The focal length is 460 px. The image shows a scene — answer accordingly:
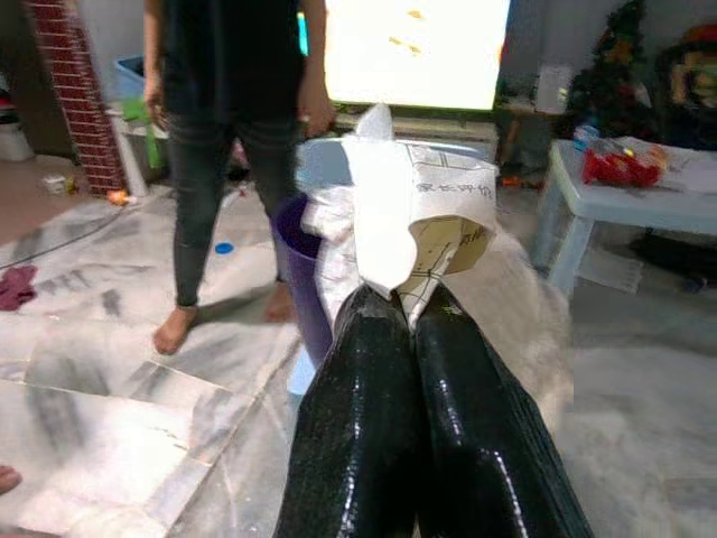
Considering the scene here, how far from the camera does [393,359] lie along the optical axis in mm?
65

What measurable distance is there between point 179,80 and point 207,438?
0.816 m

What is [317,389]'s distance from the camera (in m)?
0.065

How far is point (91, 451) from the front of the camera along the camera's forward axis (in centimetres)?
101.2

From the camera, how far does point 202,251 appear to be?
127.4cm

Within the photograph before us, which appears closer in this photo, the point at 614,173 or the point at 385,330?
the point at 385,330

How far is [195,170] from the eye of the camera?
1.147 m

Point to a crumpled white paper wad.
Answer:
(398, 213)

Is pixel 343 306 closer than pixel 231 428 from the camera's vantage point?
Yes

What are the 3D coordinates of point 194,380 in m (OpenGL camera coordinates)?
(-0.425, -0.309, -1.189)

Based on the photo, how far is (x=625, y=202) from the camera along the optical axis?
41.63 inches

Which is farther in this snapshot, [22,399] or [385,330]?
[22,399]

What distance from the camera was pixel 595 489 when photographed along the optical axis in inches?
36.82

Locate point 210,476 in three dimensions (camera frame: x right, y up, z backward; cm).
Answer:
(-31.1, -45.4, -96.0)

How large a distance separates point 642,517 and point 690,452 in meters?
0.227

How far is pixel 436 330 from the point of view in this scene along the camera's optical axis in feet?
0.232

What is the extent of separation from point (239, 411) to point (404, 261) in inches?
44.08

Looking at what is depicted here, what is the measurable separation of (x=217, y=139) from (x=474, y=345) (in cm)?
115.9
